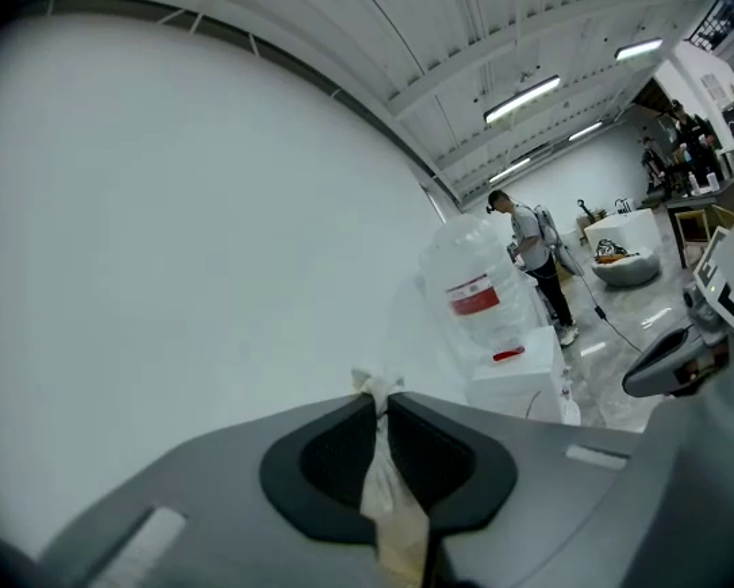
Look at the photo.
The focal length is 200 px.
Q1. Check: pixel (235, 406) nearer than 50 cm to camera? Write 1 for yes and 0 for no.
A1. 1

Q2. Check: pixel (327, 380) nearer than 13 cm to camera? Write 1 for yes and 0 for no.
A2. 0

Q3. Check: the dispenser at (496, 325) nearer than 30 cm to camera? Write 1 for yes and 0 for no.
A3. 0

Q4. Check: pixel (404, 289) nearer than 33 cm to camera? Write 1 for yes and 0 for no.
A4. 0

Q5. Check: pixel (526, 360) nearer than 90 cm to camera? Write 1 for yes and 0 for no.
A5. 1

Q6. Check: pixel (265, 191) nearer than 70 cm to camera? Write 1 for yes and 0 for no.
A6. 1

